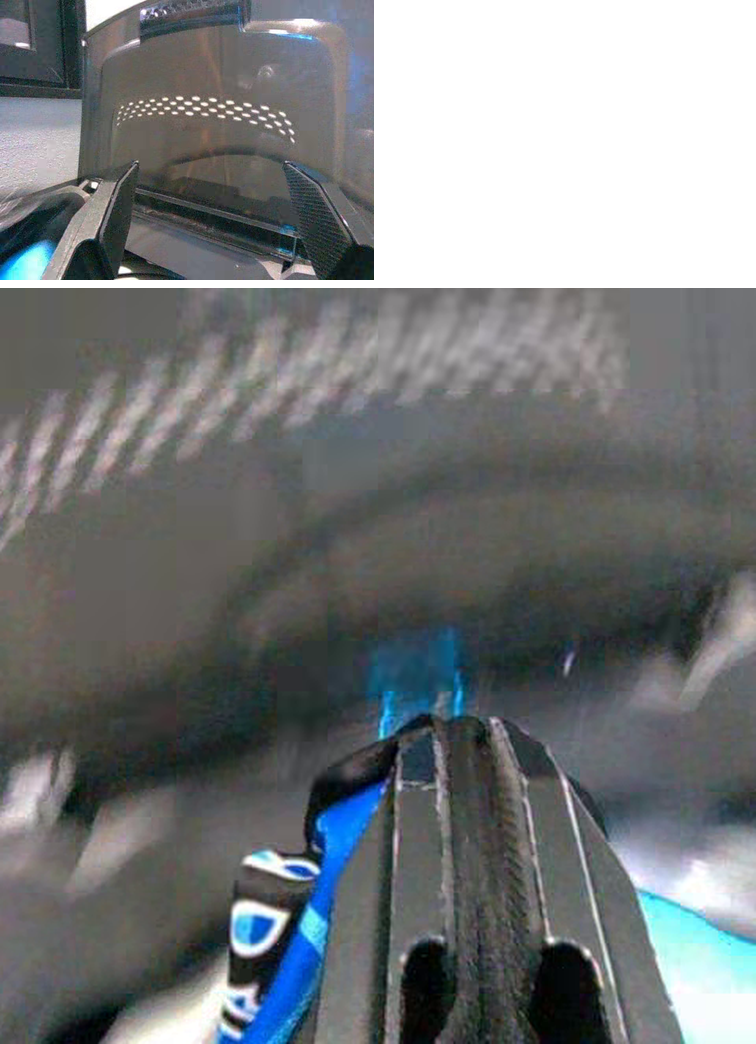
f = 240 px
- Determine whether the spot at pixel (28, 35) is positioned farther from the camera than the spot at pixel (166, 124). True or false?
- True.
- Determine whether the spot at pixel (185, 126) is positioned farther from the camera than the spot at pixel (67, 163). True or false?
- False.
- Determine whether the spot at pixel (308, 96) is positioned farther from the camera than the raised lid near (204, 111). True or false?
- False.
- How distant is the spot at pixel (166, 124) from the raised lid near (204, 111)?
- 67 millimetres.
